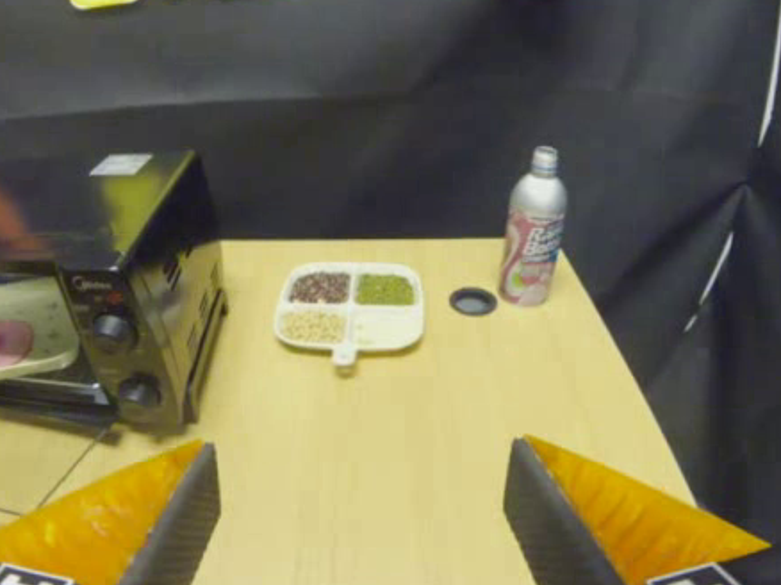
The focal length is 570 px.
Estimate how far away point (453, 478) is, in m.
0.414
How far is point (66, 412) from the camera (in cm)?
44.7
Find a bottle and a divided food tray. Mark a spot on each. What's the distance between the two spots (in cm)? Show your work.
Bottle: at (541, 198), depth ≈ 57.9 cm
Divided food tray: at (343, 329), depth ≈ 58.6 cm
Gap in the image plane ≈ 25.8 cm
Depth gap = 58.6 - 57.9 = 0.7 cm
Total distance = √(gap in the image plane² + depth gap²) = √(25.8² + 0.7²) = 25.8 cm
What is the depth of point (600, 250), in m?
0.901
